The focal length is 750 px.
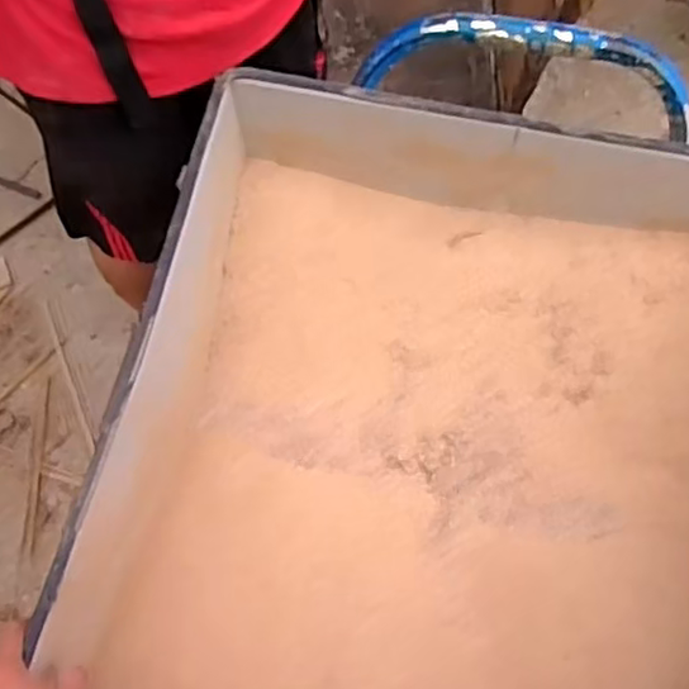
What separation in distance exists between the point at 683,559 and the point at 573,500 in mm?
128

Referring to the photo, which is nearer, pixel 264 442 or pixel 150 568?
pixel 150 568

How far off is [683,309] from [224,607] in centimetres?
59.3

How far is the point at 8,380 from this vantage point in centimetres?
150.7

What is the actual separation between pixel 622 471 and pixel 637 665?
8.18 inches

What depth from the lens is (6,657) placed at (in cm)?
57.1

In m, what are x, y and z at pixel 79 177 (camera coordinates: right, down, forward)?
(-0.319, -0.193, 0.957)

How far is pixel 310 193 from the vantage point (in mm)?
914

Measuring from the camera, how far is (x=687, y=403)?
31.25 inches

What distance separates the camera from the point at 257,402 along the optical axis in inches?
34.68

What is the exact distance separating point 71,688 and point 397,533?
376 mm

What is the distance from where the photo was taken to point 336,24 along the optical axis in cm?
178.1

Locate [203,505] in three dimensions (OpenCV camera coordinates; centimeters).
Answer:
(-15.5, 18.3, 81.4)

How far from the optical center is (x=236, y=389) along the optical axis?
88.0 centimetres

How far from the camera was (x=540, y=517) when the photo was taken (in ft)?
2.658

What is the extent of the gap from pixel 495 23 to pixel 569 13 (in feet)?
1.190

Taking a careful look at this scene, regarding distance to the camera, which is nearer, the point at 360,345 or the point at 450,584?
the point at 450,584

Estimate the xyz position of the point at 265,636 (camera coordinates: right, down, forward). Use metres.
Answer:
(-0.083, 0.312, 0.760)

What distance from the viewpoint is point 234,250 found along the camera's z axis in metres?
0.902

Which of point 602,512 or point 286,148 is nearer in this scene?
point 602,512

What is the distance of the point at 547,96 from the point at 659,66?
0.934 metres
